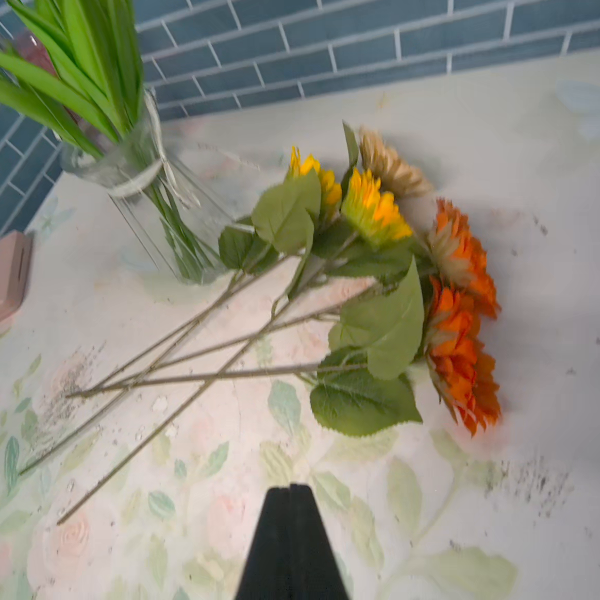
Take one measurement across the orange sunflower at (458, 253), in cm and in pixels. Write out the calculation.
Physical size ≈ 8.5 cm
Opposite edges: (437, 214), (492, 317)
Size in pixels = √((492 − 437)² + (317 − 214)²) = 117 px
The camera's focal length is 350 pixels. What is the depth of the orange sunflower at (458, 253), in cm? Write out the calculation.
Depth = focal length × physical size / size in pixels = 350 × 8.5 / 117 = 25.4 cm
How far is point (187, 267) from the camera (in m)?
0.407
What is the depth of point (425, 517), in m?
0.256
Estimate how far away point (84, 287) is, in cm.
52.6
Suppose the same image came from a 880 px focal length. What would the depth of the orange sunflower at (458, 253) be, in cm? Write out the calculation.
Depth = focal length × physical size / size in pixels = 880 × 8.5 / 117 = 63.9 cm
